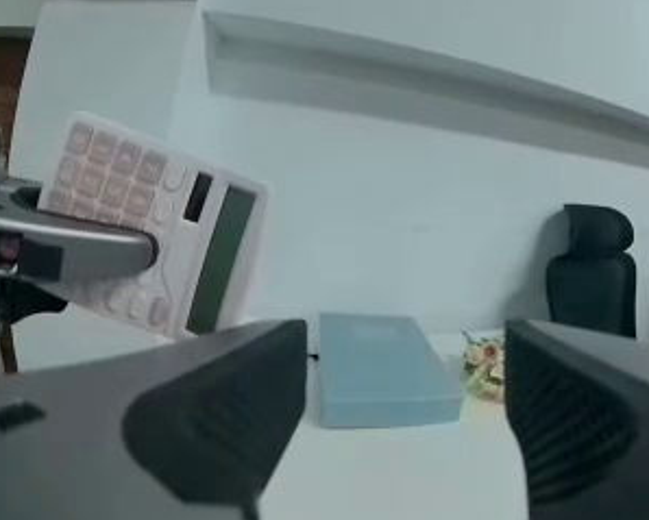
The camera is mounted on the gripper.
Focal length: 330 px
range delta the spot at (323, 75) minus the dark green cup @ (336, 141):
Not in frame
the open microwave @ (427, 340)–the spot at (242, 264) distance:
Open microwave not found
